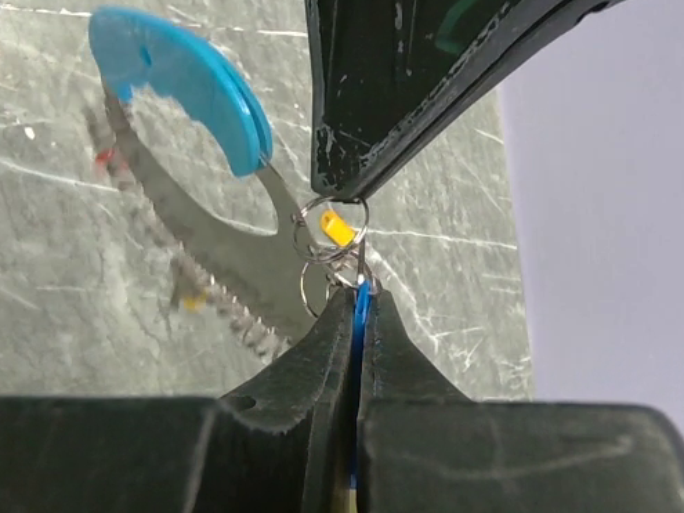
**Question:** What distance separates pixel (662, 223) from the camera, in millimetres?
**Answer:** 612

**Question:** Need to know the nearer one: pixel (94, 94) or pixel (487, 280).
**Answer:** pixel (94, 94)

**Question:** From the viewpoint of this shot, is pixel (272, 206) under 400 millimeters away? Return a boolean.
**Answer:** False

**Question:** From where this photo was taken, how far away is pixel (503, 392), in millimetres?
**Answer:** 735

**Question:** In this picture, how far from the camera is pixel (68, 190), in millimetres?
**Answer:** 399

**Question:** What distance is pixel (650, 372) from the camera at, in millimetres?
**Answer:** 655

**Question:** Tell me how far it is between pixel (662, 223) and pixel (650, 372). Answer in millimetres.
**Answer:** 189

